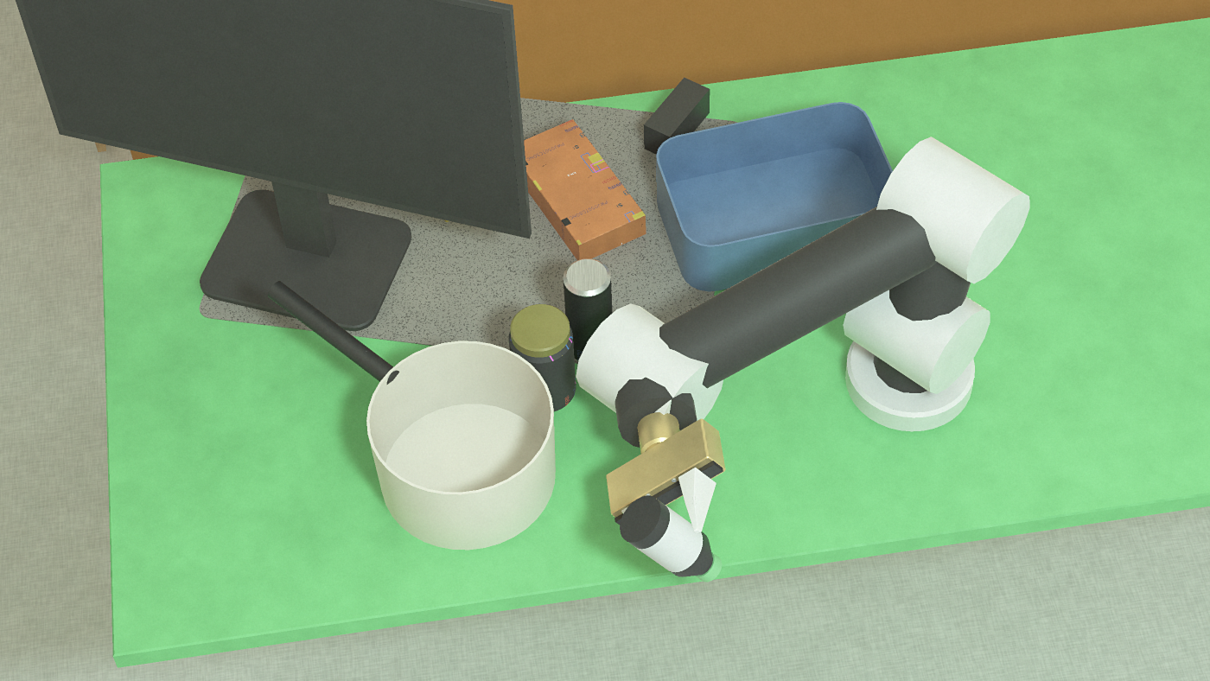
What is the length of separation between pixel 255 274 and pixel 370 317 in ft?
0.510

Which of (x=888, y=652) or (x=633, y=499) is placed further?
(x=888, y=652)

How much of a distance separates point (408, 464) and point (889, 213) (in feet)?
1.978

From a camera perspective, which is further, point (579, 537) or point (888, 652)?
point (888, 652)

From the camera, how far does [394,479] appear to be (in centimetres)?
237.2

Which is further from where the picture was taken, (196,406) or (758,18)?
(758,18)

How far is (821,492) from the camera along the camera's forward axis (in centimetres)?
247.4

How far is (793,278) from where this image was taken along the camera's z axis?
2.361m

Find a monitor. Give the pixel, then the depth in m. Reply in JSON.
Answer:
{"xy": [303, 124], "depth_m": 2.471}

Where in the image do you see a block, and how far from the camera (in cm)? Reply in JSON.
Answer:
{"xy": [677, 114], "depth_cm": 275.2}

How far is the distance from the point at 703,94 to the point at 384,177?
469 millimetres

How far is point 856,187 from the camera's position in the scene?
2728 mm

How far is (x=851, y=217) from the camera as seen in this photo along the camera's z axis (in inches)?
102.23

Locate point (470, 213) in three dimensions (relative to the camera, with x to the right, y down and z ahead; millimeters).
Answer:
(-150, -141, 2508)

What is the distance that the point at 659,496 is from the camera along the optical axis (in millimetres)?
2316

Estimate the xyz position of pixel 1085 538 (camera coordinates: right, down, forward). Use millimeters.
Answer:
(708, 292, 3323)

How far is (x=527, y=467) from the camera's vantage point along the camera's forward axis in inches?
93.13

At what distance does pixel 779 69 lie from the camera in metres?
3.259

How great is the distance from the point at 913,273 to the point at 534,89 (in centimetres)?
99.4
